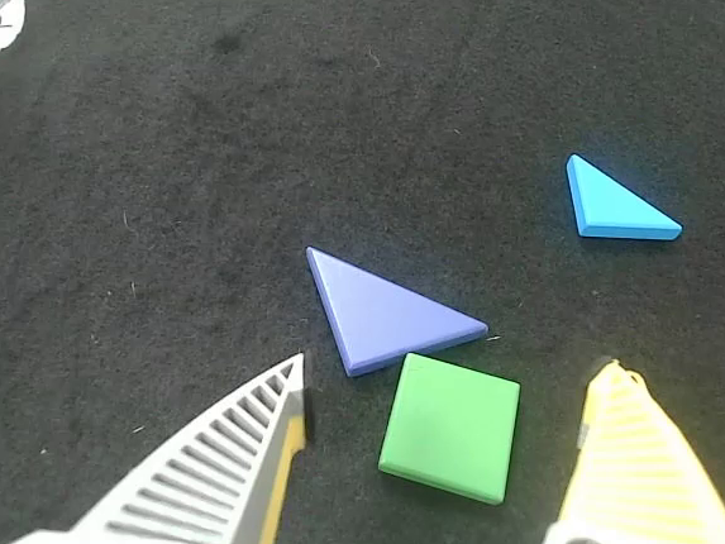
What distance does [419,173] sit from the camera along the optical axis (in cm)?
22.4

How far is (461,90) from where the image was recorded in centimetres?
24.8

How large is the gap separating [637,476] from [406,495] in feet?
0.263

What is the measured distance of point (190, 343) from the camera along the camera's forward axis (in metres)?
0.184

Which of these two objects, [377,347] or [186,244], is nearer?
[377,347]

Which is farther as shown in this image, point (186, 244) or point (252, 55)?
point (252, 55)

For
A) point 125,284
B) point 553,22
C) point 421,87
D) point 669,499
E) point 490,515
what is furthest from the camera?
point 553,22

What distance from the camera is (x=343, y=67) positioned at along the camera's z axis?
25.2cm

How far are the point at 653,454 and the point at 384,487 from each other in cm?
8.3

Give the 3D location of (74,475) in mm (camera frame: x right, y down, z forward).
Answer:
(-82, 58, 162)

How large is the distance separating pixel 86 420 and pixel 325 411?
7.1 cm

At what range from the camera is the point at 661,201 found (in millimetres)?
222

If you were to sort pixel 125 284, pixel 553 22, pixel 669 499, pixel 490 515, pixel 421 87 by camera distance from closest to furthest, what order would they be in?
pixel 669 499 < pixel 490 515 < pixel 125 284 < pixel 421 87 < pixel 553 22

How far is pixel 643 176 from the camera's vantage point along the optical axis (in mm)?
228

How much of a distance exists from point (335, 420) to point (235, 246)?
0.236 ft

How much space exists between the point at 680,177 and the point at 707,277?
45 millimetres

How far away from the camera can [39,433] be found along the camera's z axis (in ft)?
0.549

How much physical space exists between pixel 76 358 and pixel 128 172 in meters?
0.076

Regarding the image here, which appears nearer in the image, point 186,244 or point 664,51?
point 186,244

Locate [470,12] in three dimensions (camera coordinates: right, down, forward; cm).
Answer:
(5.1, -12.3, 27.5)

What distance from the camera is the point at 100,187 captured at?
0.700 ft

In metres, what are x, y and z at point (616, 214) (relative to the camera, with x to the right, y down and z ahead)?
(0.090, -0.020, 0.208)

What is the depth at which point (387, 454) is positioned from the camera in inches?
6.31
